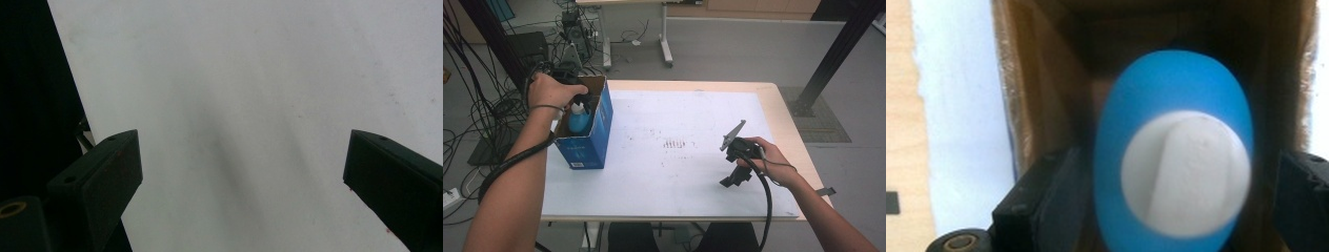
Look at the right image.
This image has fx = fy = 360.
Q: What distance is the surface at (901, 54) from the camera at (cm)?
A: 30.9
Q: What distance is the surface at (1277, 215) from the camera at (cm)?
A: 9.1
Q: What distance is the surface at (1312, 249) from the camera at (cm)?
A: 7.5
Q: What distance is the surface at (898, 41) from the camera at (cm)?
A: 30.8
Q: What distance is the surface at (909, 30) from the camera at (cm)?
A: 30.6
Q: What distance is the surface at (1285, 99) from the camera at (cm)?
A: 11.7
